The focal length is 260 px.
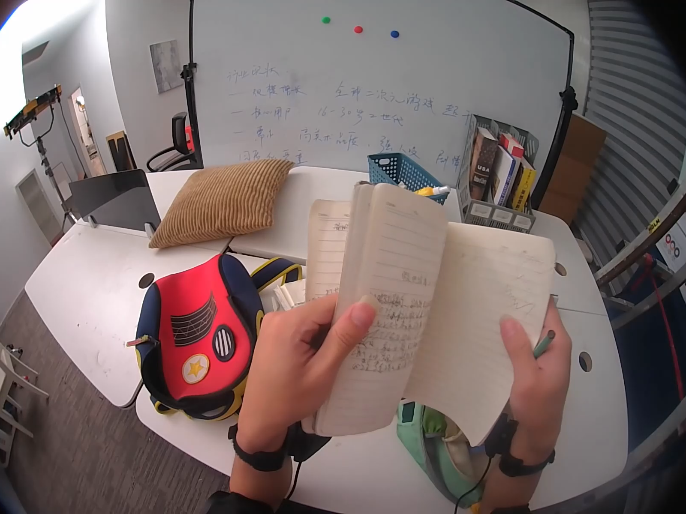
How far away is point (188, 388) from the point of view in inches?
13.83

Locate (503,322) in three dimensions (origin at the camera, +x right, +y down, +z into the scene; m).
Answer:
(0.141, 0.055, 0.194)

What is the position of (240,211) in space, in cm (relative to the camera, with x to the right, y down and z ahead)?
(-26.0, -11.8, 62.8)

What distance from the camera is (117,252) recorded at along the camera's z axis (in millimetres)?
647

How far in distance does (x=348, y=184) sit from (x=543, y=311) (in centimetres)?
91.3

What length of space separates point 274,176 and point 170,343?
0.548 metres

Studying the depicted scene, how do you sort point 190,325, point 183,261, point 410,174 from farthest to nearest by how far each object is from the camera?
point 410,174, point 183,261, point 190,325

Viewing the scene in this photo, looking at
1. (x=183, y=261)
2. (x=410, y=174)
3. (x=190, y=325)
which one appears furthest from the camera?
(x=410, y=174)

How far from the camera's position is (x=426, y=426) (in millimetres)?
318

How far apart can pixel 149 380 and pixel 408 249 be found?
1.456 feet

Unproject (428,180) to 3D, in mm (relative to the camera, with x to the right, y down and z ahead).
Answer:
(260, -234, 749)

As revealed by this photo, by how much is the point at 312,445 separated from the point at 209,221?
595mm

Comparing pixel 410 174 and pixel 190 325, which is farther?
pixel 410 174

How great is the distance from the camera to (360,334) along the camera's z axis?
168 millimetres

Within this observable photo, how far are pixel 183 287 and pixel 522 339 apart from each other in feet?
1.884

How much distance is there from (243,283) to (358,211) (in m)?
0.381

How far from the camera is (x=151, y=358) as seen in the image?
33.8cm

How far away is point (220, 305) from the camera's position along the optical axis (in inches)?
16.35

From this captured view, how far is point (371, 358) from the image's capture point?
0.614ft

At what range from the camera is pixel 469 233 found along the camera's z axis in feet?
0.755

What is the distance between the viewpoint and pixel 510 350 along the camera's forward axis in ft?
0.583

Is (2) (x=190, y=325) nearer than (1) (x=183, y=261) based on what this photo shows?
Yes
